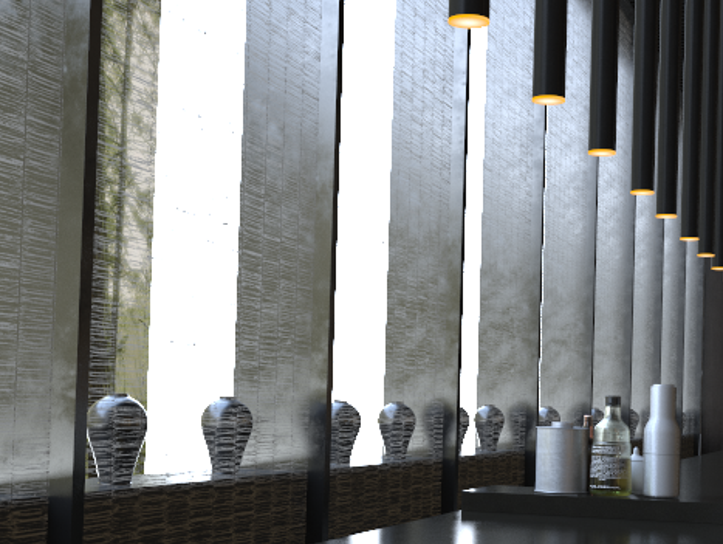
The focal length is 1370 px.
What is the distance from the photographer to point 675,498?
408 centimetres

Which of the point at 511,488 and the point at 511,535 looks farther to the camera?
the point at 511,488

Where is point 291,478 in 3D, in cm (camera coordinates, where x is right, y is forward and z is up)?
(-22, 442, -67)

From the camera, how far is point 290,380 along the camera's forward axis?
174 inches

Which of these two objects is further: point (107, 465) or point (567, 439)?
point (567, 439)

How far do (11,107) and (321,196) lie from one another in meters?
1.51

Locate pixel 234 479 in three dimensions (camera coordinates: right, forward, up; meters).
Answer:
(-0.37, 4.03, -0.61)

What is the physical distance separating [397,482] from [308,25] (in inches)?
71.5

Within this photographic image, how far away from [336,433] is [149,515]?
153cm

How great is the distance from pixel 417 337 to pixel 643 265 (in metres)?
5.41

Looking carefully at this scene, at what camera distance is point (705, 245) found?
4.77 m

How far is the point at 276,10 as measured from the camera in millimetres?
4743

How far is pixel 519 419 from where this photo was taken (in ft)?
23.7

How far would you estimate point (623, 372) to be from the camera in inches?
400

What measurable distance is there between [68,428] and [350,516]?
1962 mm

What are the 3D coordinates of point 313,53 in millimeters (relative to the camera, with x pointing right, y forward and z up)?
(-157, 4675, 728)

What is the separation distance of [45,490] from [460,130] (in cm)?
333

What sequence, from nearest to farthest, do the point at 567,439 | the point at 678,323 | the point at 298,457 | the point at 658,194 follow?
1. the point at 658,194
2. the point at 567,439
3. the point at 298,457
4. the point at 678,323

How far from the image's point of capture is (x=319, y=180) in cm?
463

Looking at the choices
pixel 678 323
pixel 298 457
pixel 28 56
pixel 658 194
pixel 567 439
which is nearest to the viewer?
pixel 28 56

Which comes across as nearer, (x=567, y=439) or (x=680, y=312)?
(x=567, y=439)

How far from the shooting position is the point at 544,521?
3.85 m

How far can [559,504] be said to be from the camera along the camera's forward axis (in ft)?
13.4
